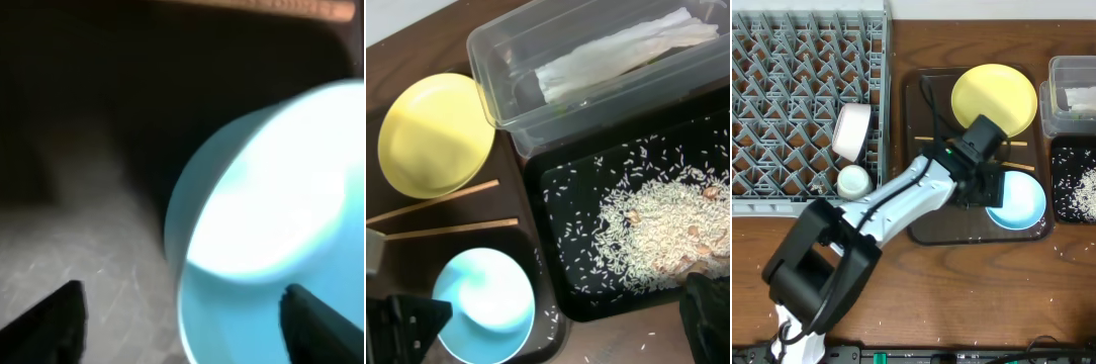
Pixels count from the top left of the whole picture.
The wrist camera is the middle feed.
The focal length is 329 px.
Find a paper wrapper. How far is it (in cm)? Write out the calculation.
Location: (629, 56)
Edge pixels: (540, 86), (700, 20)
Size in pixels = sqrt((700 - 540)**2 + (86 - 20)**2) = 173 px
Real size ~ 20.1 cm
Distance from the camera = focal length * real size / size in pixels = 329 * 20.1 / 173 = 38.2 cm
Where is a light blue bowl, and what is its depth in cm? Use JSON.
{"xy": [487, 302], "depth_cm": 38.8}
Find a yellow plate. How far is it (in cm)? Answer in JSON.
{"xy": [437, 136], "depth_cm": 47.8}
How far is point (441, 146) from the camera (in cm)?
47.2
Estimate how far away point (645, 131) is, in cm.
38.0
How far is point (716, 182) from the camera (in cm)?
34.8
